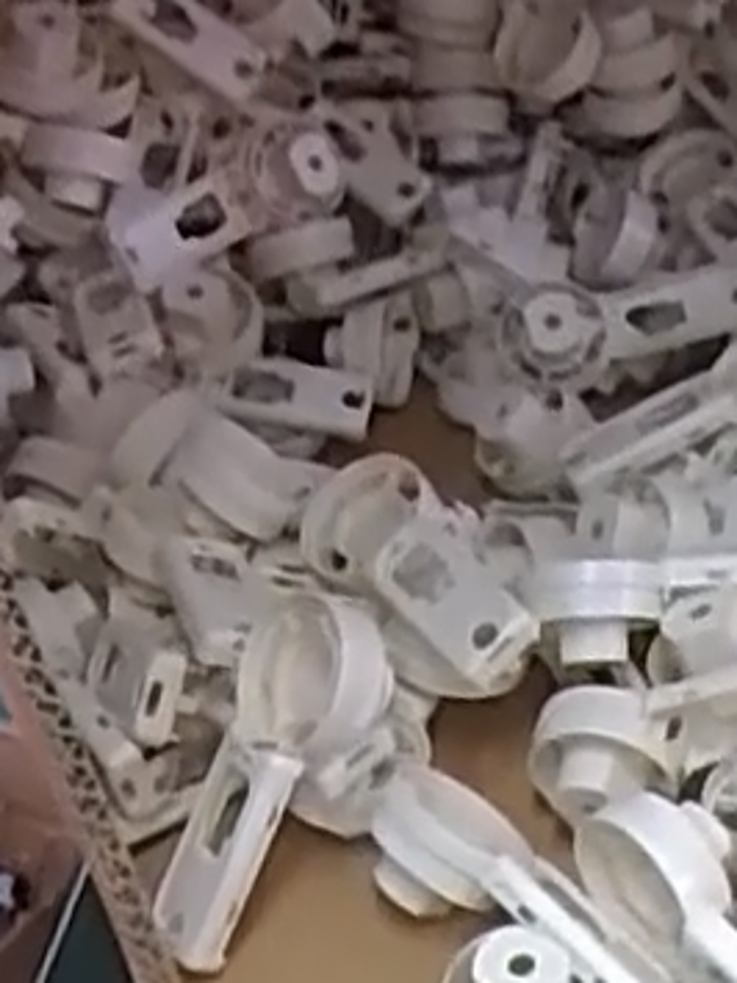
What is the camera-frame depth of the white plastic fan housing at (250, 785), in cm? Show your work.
Opposite edges: (357, 604), (178, 966)
Actual span parallel to the image plane ≈ 9.8 cm
Span in pixels = sqrt((357 - 178)^2 + (966 - 604)^2) = 404 px
Focal length ≈ 1680 px
Distance from the camera = focal length * actual span / span in pixels = 1680 * 9.8 / 404 = 40.8 cm
